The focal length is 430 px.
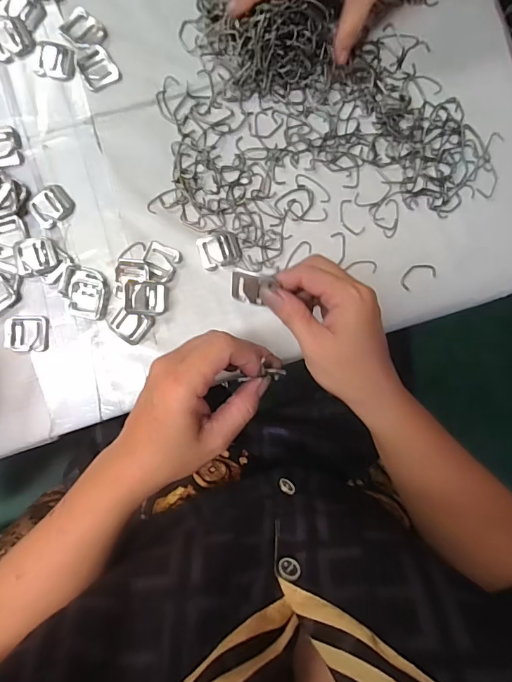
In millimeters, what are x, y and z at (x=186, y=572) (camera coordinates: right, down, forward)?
(-39, 131, 243)

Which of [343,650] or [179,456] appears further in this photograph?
[179,456]

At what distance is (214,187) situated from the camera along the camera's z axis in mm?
389

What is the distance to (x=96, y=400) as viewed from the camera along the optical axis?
38.5 centimetres

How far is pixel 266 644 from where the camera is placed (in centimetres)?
20.4

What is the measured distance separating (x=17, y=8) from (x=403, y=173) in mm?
376

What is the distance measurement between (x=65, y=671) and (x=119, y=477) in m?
0.108

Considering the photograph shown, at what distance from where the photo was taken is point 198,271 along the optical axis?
0.387 m

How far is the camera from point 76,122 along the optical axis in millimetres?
388

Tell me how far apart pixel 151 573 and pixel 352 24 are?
43.6 cm

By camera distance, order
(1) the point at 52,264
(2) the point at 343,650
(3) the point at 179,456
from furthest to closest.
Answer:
(1) the point at 52,264 → (3) the point at 179,456 → (2) the point at 343,650

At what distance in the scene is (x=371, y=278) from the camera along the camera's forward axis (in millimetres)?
395

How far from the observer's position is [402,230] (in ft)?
1.298

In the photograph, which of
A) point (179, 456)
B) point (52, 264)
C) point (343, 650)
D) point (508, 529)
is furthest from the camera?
point (52, 264)

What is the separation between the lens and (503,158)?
0.398m

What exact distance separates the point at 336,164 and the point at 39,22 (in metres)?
0.294

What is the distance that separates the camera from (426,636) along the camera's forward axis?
7.95 inches

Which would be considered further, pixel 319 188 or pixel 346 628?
pixel 319 188

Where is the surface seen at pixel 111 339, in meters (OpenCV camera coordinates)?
(-0.129, -0.002, 0.385)

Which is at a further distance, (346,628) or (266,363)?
(266,363)

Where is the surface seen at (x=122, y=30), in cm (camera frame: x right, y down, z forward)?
(-12.0, -27.9, 38.8)

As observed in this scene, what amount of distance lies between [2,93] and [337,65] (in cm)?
30.1

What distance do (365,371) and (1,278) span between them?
12.54 inches
